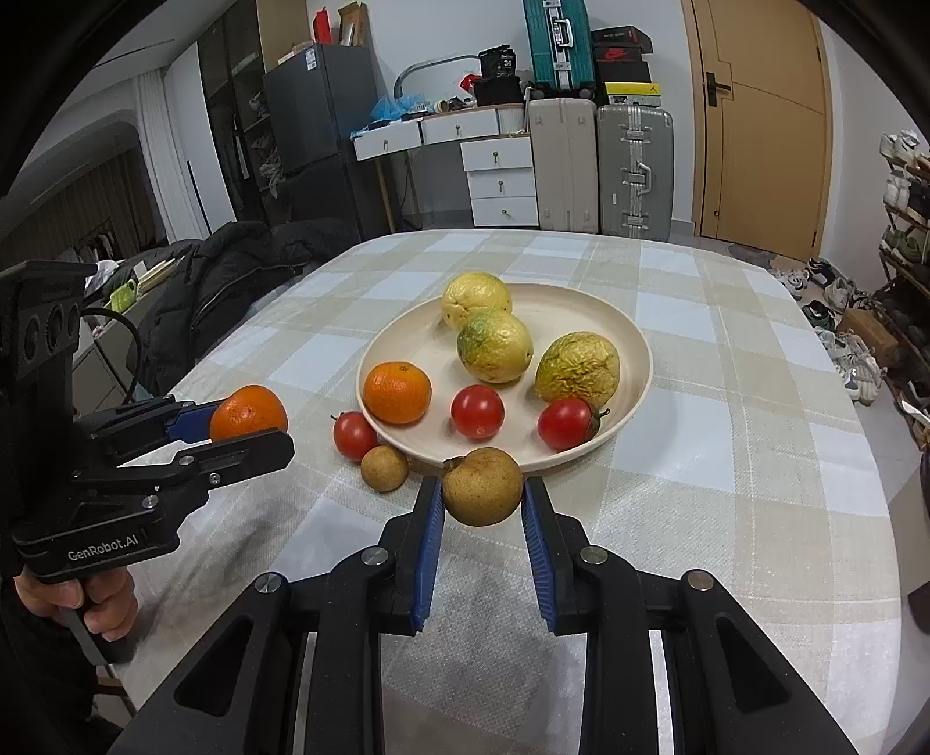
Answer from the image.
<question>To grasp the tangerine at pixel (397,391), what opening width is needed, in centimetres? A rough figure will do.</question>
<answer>4 cm.</answer>
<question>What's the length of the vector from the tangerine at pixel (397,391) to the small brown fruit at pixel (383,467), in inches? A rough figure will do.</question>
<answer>2 in.</answer>
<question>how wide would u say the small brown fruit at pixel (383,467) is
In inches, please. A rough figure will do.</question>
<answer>1 in.</answer>
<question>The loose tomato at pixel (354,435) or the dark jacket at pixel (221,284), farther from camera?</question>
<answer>The dark jacket.</answer>
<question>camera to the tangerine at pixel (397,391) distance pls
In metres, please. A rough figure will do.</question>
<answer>0.20 m.</answer>
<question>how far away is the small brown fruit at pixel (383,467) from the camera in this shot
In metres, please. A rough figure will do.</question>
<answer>0.18 m.</answer>
